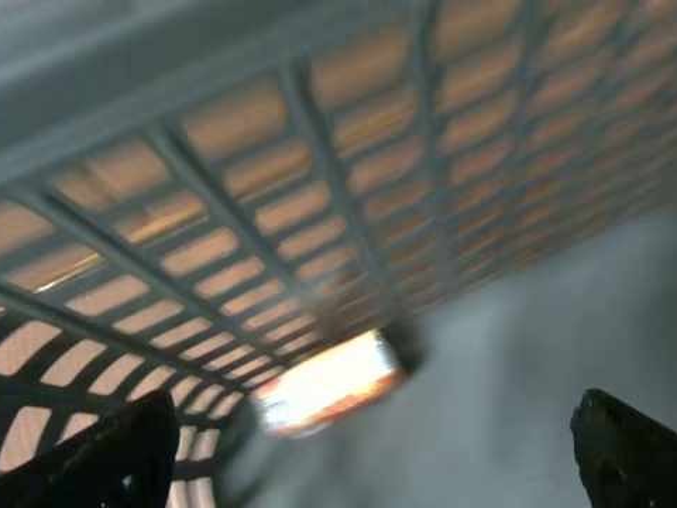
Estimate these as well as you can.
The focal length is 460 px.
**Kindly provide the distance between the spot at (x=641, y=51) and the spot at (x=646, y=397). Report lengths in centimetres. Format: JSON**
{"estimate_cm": 19.2}

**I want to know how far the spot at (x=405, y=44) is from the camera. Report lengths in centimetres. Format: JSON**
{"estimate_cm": 12.2}

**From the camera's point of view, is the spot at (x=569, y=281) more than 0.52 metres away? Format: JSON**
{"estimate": false}

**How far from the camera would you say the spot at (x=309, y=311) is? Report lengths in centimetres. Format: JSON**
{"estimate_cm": 23.1}

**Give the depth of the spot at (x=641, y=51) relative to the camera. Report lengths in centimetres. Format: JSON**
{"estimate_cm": 15.5}

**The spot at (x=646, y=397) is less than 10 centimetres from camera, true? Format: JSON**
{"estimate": false}

